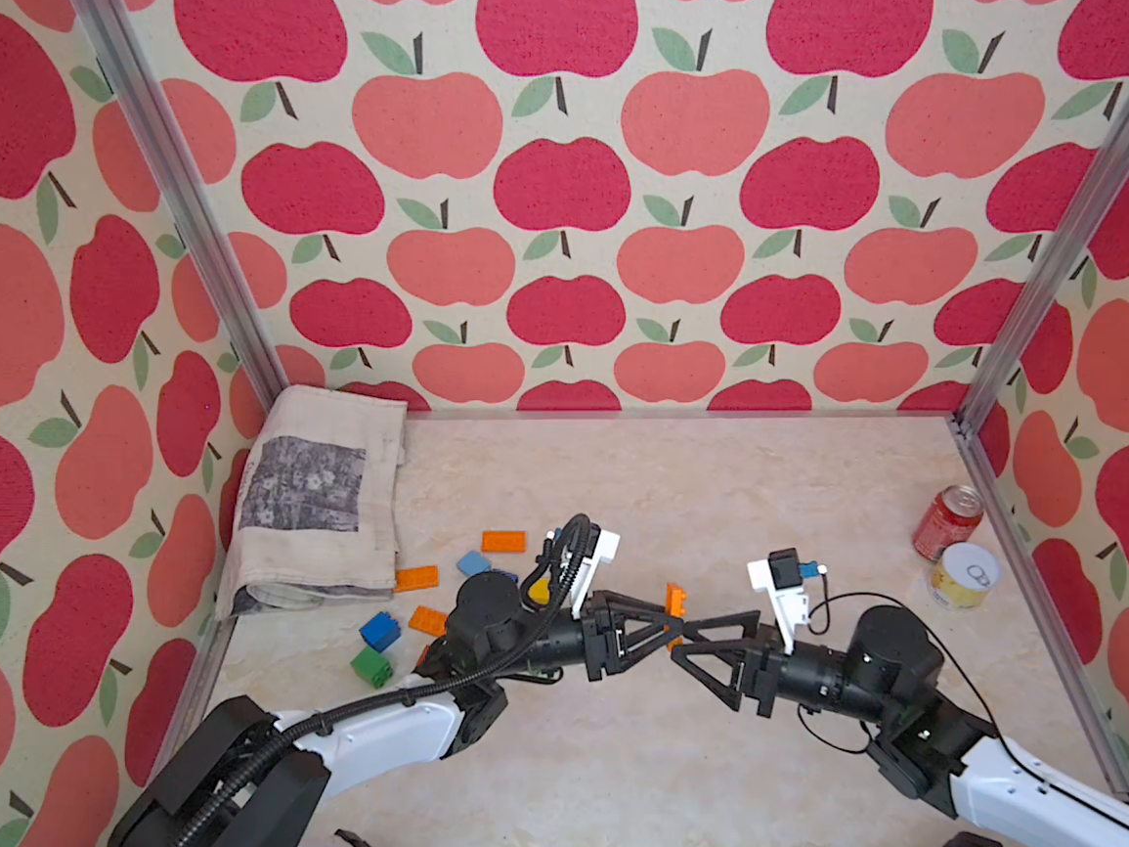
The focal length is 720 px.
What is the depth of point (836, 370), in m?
1.211
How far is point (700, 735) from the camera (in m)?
0.887
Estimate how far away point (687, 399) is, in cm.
127.4
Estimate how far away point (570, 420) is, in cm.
125.8
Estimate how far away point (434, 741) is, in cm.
61.1
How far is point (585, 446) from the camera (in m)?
1.202
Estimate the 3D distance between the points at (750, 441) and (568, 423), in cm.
31.0
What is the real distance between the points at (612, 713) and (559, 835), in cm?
15.5
